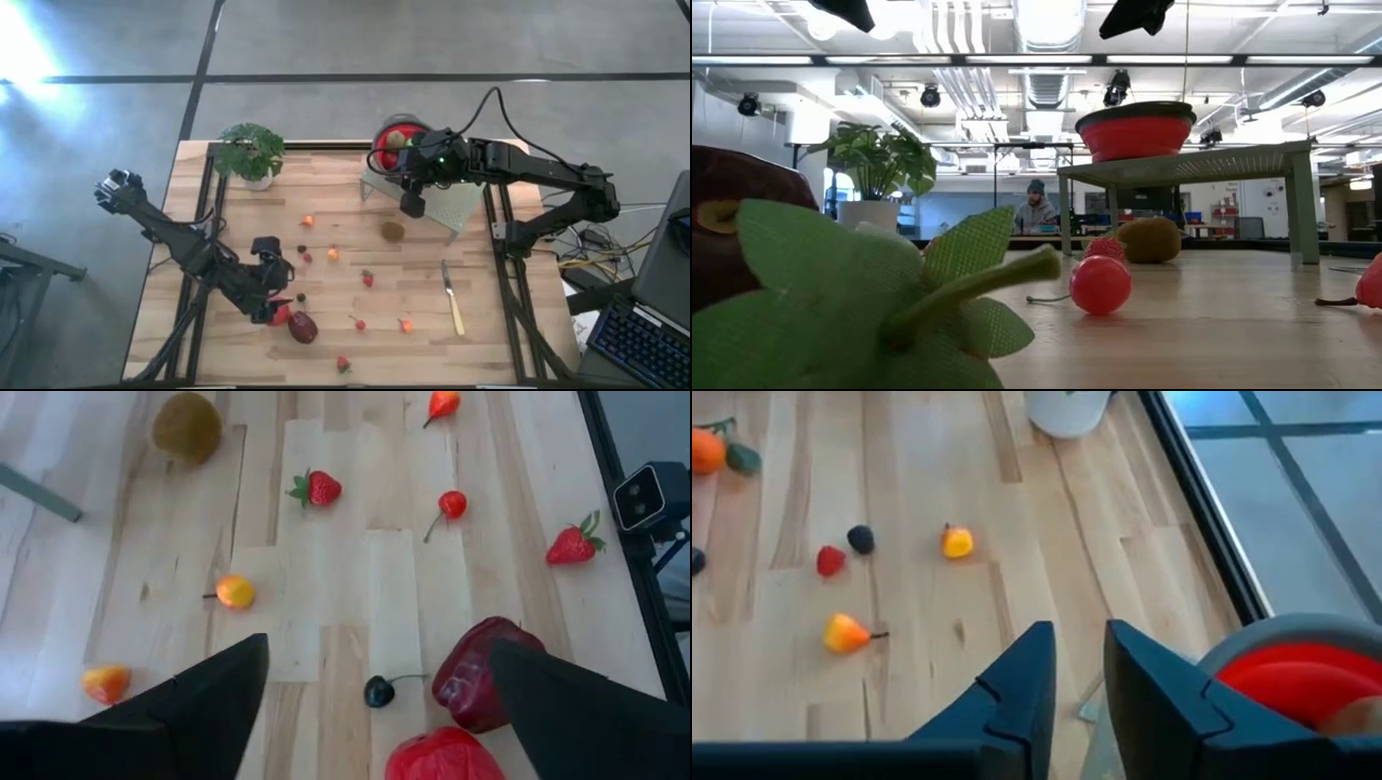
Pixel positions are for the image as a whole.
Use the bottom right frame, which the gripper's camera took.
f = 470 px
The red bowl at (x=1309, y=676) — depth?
~24.7 cm

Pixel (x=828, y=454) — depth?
~49.7 cm

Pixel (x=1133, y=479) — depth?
~54.2 cm

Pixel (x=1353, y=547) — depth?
~168.0 cm

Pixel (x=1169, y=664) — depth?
~8.1 cm

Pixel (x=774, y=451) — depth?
~48.9 cm

